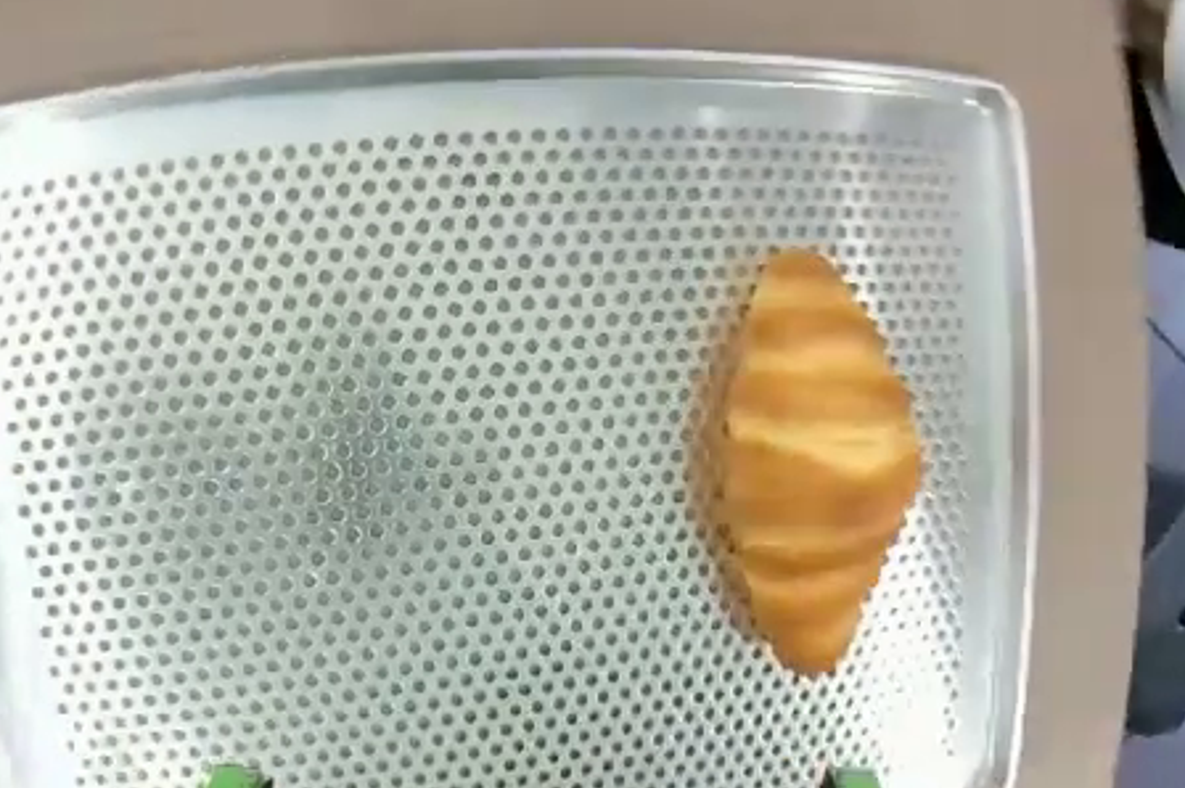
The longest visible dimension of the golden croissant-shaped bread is 143 mm.
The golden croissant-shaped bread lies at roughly 293 mm from the camera.
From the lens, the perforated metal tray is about 308 mm away.
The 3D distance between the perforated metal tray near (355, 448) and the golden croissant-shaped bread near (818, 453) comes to 148 mm.
